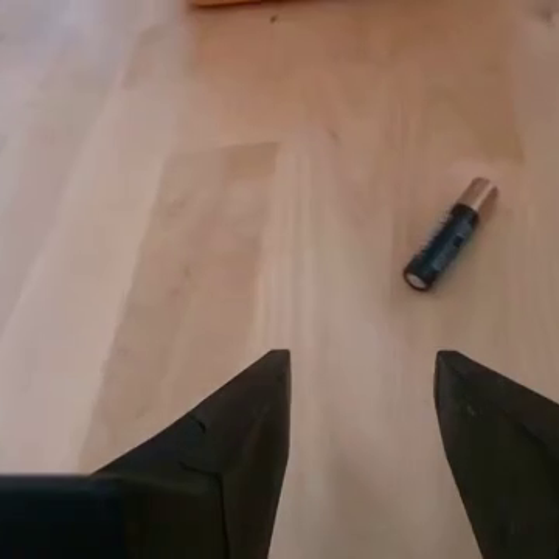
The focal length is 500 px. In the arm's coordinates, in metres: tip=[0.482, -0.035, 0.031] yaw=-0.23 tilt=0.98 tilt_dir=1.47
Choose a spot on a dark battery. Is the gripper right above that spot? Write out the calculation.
Dark battery: pixel (432, 261)
Where the gripper would land: (388, 424)
Error right in the image ≈ 0.018 m
Error up in the image ≈ 0.047 m
Image right, in the arm's axes = (cos(yaw), sin(yaw)) = (cos(-0.23), sin(-0.23)) = (0.974, -0.228)
Image up, in the arm's axes = (-sin(yaw), cos(yaw)) = (0.228, 0.974)
Move = error right * image right + error up * image up = 0.018 * (0.974, -0.228) + 0.047 * (0.228, 0.974) = (0.028, 0.042) m
New position = tip + move = (0.482, -0.035) + (0.028, 0.042) = (0.510, 0.007) m
Length of the move = sqrt(0.028^2 + 0.042^2) = 0.050 m
Lined up (within 0.02 m)? 0.050 >= 0.02, so no
